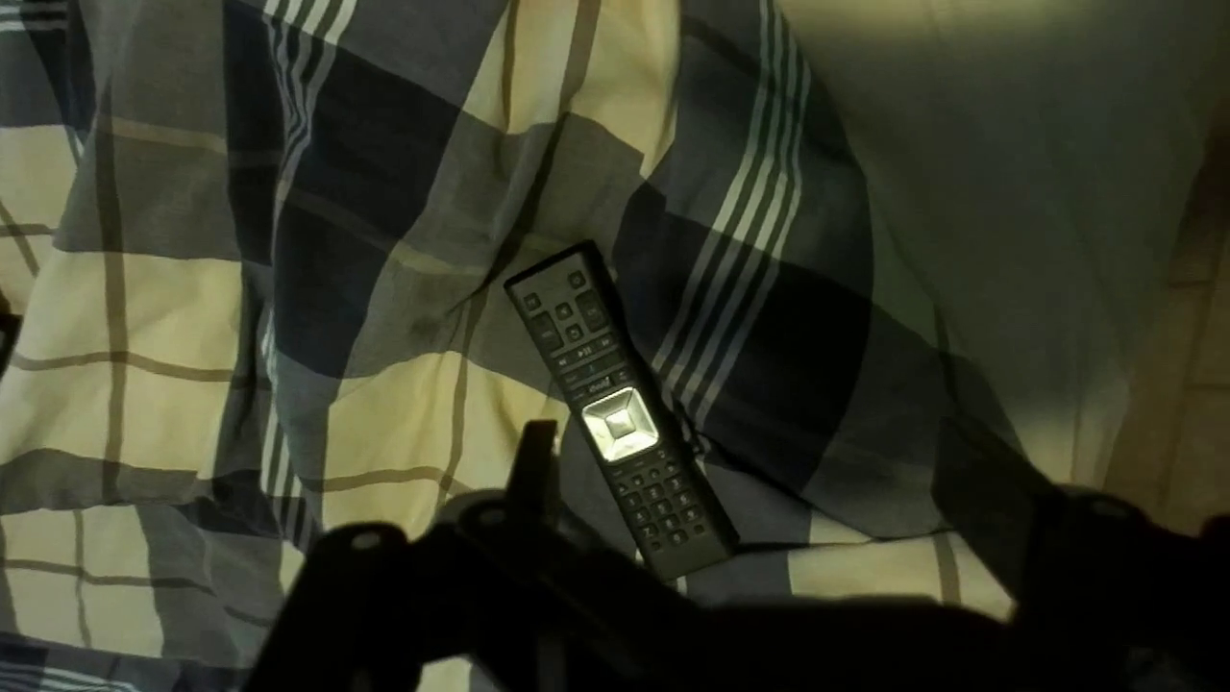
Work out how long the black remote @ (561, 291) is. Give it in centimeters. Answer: Approximately 18.4 cm
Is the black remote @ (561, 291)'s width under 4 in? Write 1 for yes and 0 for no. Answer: 1
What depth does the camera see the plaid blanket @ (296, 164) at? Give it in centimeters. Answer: Approximately 32.8 cm
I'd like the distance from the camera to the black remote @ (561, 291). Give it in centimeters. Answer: Approximately 36.0 cm
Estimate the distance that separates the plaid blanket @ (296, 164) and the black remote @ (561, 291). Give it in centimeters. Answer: Approximately 13.7 cm
